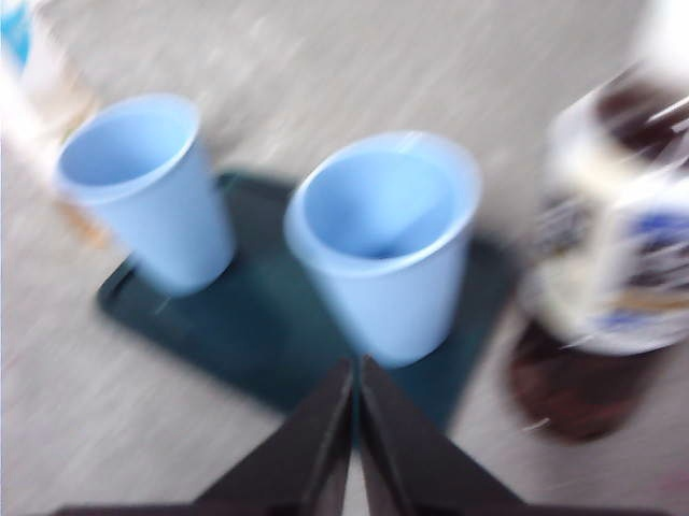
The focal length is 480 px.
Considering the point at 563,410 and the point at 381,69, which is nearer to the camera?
the point at 563,410

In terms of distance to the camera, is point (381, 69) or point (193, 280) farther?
point (381, 69)

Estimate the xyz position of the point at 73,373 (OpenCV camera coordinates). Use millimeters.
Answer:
(-186, 78, 325)

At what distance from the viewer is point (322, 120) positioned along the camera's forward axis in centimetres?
45.5

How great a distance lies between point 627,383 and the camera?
0.193m

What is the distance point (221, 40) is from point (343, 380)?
1.911 ft

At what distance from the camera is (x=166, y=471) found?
0.274 meters

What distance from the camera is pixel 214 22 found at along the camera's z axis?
62.2 cm

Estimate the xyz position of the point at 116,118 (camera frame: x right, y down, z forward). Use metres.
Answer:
(-0.148, -0.086, 0.305)

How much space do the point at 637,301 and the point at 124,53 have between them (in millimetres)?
655

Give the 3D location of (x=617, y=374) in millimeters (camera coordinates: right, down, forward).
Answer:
(101, 45, 186)

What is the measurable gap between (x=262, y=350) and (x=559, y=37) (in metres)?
0.410

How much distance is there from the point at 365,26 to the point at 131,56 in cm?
29.3

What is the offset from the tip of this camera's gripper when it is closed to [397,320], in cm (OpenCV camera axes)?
(2.1, 0.3, 11.9)

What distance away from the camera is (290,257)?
1.160 feet

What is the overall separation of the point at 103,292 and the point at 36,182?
0.637 ft

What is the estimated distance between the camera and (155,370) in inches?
12.45

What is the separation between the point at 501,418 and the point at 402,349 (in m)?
0.064

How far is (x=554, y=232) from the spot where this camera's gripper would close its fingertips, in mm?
83

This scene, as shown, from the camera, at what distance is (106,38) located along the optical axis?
0.650m

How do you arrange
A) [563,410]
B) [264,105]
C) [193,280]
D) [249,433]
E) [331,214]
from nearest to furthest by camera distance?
[563,410], [331,214], [249,433], [193,280], [264,105]

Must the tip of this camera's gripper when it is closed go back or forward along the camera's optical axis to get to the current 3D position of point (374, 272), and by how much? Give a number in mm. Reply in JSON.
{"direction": "forward", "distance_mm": 78}

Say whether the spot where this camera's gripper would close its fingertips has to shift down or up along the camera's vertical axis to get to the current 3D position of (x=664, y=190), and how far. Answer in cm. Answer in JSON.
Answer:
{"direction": "up", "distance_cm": 4.6}

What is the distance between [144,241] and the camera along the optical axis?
295mm

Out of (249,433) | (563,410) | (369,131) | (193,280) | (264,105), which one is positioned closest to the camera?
(563,410)

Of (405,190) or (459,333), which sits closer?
(405,190)

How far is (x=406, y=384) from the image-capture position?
0.918 feet
